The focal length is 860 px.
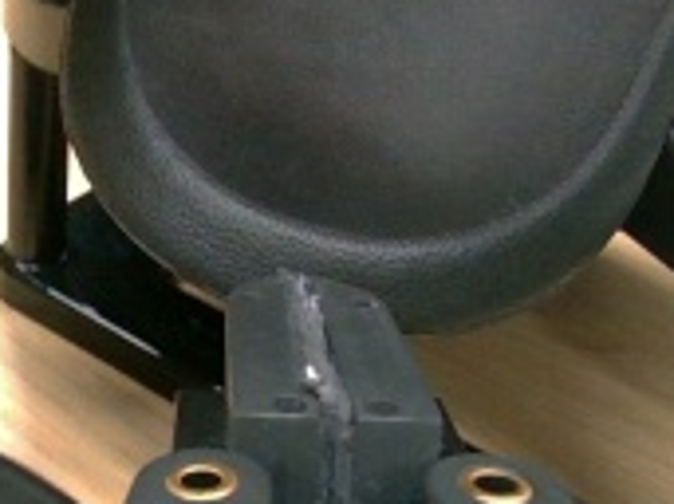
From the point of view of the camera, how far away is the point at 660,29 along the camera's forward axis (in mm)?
151

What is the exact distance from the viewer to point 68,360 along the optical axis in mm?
230

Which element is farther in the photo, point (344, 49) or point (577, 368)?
point (577, 368)

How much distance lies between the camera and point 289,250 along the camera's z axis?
14.6 cm

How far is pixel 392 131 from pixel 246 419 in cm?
8.4

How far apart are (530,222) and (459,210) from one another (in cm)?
1.1

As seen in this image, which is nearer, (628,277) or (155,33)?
(155,33)

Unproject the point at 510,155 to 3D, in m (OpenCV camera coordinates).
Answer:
(0.028, -0.016, 0.149)

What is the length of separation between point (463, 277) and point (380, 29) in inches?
1.77

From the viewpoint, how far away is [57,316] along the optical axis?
0.23 meters

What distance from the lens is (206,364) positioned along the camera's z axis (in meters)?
0.23

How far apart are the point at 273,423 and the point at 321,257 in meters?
0.07

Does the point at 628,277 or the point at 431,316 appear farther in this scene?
the point at 628,277

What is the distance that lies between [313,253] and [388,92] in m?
0.03

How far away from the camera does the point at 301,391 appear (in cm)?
8.0

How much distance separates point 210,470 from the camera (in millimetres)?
72

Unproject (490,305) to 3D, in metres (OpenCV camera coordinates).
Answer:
(0.025, 0.009, 0.147)

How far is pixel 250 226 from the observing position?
0.15 meters

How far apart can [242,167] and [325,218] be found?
17 mm

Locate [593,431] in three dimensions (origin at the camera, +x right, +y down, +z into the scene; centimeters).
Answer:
(7.4, 5.3, 25.8)

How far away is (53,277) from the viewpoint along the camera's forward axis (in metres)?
0.24

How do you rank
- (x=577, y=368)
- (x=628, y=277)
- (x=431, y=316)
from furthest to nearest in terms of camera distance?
1. (x=628, y=277)
2. (x=577, y=368)
3. (x=431, y=316)

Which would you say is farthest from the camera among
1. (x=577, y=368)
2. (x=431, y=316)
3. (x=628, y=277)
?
(x=628, y=277)
